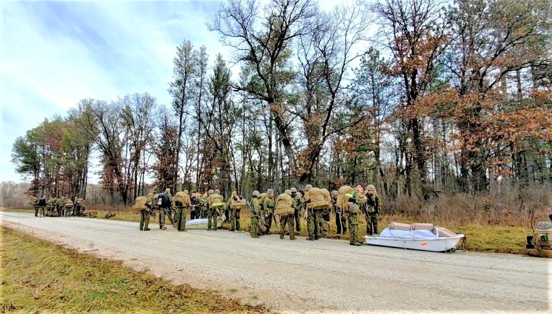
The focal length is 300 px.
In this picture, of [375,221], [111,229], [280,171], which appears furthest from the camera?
[280,171]

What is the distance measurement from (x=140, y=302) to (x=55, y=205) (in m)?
30.3

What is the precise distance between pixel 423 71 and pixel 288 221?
1417cm

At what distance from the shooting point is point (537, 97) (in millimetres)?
14430

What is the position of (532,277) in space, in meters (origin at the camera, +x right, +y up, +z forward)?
(4.70, -2.20, 5.42)

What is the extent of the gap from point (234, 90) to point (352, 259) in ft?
64.8

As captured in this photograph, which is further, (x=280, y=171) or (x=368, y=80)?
(x=280, y=171)

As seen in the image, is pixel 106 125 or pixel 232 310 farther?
pixel 106 125

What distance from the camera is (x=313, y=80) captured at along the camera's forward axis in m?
23.3

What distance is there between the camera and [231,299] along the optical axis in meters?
4.38

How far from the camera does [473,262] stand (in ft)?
22.0

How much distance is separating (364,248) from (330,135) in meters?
14.8

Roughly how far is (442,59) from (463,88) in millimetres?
3308

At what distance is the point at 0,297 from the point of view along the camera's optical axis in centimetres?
431

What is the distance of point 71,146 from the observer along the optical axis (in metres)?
44.4

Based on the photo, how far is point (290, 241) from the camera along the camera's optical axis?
1028 cm

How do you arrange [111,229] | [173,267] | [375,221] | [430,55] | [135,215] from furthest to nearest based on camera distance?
[135,215], [430,55], [111,229], [375,221], [173,267]

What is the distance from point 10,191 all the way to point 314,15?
73775 millimetres

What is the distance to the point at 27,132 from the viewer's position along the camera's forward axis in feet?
167

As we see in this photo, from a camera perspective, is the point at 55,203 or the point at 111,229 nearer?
the point at 111,229

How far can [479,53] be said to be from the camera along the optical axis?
17000 millimetres

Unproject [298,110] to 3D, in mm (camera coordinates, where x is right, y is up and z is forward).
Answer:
(1914, 3919, 24766)

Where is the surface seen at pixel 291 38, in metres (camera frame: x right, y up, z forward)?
(1.17, 9.14, 22.83)
